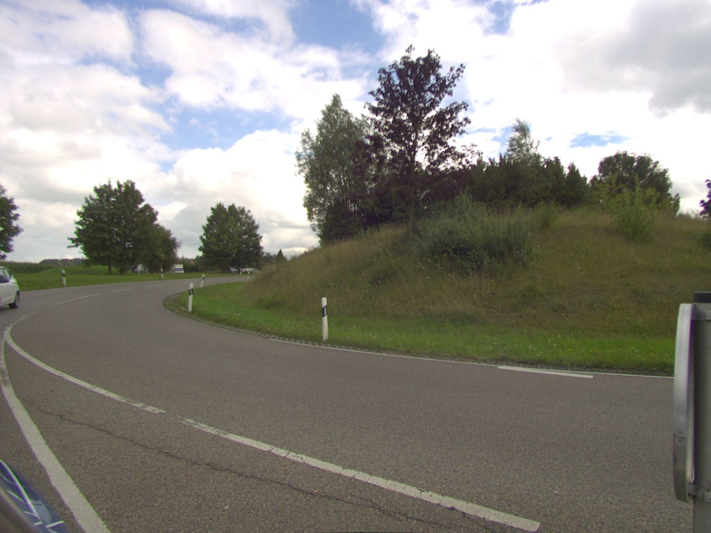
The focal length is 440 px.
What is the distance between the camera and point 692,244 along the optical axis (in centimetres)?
1512

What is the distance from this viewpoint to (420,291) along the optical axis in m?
15.0

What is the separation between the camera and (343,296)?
1688cm

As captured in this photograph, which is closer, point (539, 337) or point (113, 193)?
point (539, 337)

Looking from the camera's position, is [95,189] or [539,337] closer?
[539,337]

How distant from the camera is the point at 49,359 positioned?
7.81 meters

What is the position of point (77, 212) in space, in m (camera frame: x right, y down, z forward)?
(-32.15, -6.07, 52.52)

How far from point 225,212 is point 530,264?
62.3m

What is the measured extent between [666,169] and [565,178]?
2208cm

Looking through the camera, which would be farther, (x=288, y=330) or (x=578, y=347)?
(x=288, y=330)

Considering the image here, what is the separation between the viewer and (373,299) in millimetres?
15705

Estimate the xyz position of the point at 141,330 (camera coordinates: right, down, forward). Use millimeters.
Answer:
(-5826, 1682, 12279)

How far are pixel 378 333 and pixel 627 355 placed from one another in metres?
6.29

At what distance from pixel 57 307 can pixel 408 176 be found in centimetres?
1584

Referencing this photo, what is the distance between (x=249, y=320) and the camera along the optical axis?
50.0 feet

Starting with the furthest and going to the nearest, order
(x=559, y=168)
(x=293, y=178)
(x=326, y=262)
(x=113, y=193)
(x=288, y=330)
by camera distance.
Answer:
1. (x=113, y=193)
2. (x=293, y=178)
3. (x=559, y=168)
4. (x=326, y=262)
5. (x=288, y=330)

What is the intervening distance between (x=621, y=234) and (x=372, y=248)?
34.8 feet

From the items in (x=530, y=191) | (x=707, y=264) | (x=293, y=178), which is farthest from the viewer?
(x=293, y=178)

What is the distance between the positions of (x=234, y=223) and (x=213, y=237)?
162 inches

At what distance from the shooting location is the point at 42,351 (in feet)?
28.1

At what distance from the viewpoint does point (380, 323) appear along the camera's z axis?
1395 cm

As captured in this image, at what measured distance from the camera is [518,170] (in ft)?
88.8

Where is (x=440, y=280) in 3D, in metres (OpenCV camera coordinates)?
(3.00, 0.48, 15.47)
